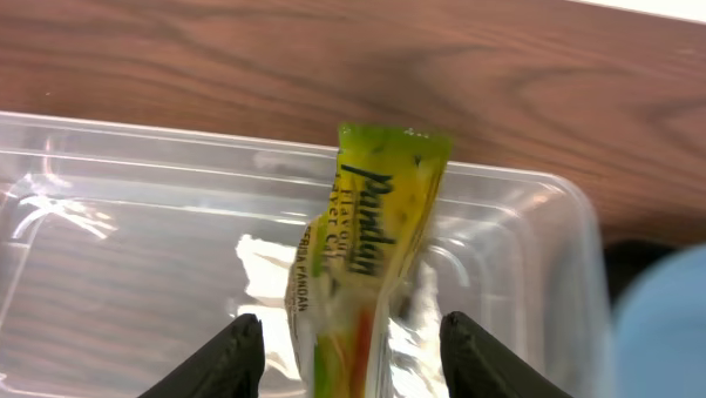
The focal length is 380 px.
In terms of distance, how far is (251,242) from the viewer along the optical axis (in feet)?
0.791

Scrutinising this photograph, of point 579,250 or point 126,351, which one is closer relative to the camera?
point 126,351

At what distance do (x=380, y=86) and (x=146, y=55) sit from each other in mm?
179

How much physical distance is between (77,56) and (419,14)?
0.266 metres

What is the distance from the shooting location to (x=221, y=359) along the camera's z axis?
2.80 inches

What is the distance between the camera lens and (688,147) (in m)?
0.284

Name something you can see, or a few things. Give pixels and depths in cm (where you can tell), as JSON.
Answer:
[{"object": "wrapper", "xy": [375, 233]}, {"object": "paper scraps", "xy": [264, 268], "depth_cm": 23.6}, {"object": "tub", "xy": [113, 221], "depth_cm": 24.2}]

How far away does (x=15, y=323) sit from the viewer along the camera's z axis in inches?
8.67

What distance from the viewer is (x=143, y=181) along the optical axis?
0.824 feet

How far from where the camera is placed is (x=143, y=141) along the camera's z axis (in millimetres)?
246

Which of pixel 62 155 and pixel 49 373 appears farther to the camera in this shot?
pixel 62 155

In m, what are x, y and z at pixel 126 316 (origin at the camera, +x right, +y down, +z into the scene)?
(-0.136, 0.070, 0.225)

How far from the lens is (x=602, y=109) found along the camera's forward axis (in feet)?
0.953

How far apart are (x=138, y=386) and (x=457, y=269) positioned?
0.658ft

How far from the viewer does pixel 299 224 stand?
0.806ft

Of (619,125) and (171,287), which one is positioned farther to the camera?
(619,125)

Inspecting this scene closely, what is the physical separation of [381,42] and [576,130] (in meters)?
0.162

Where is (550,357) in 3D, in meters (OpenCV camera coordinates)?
(0.120, 0.096, 0.232)
